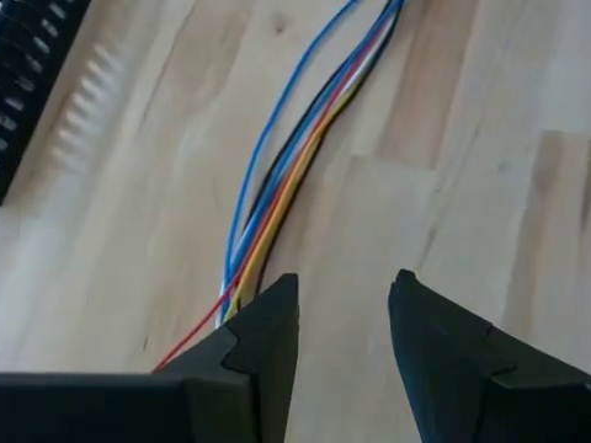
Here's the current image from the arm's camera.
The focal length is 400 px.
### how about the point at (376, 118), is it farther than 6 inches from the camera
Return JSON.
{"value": true}

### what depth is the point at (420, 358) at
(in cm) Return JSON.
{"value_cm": 8.1}

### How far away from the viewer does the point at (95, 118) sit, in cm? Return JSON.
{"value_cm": 26.1}

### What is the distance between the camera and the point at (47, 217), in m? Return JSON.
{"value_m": 0.247}

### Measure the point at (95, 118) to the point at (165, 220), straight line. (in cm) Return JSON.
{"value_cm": 9.3}

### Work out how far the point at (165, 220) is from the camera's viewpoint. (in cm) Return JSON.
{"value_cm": 22.7}

